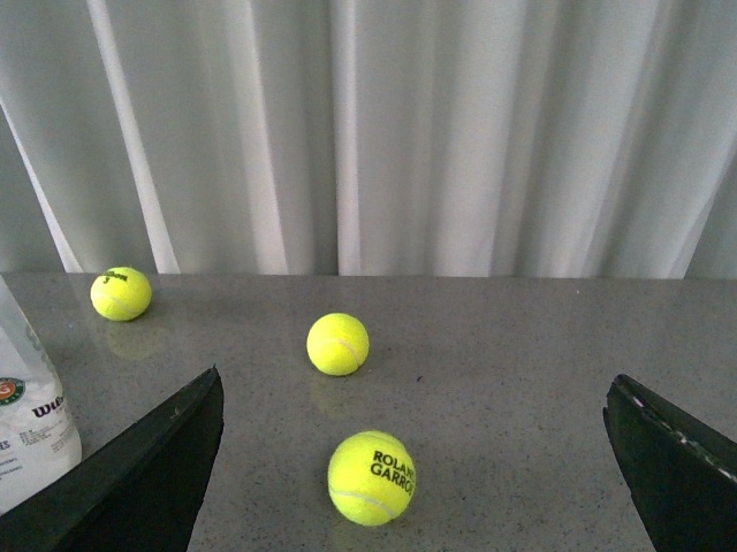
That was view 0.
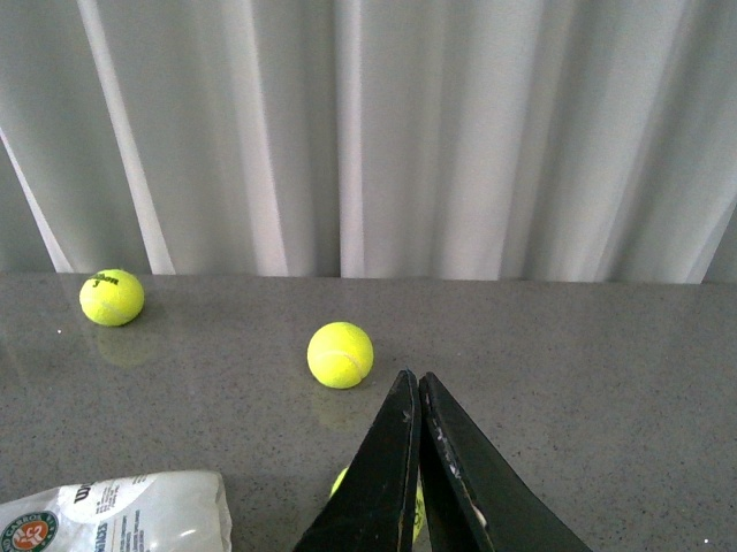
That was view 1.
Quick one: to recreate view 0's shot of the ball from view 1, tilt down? no
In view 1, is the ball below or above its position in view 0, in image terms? above
